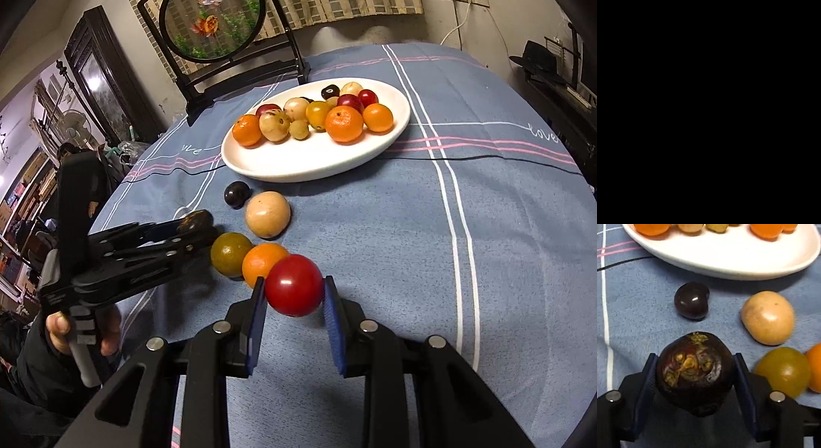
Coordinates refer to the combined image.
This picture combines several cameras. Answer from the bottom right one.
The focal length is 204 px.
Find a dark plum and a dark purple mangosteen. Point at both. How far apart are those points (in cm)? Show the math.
Dark plum: at (691, 305), depth ~ 16.0 cm
Dark purple mangosteen: at (695, 374), depth ~ 10.1 cm
Difference in the image plane ~ 3.6 cm
Depth difference = 16.0 - 10.1 = 5.9 cm
Total distance = sqrt(difference in the image plane**2 + depth difference**2) = sqrt(3.6**2 + 5.9**2) = 6.9 cm
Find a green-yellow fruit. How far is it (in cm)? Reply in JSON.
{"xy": [783, 371], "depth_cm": 11.2}
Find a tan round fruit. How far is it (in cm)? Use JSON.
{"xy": [768, 317], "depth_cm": 14.4}
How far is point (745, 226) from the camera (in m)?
0.256
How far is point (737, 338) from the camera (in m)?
0.161
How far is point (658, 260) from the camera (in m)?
0.205
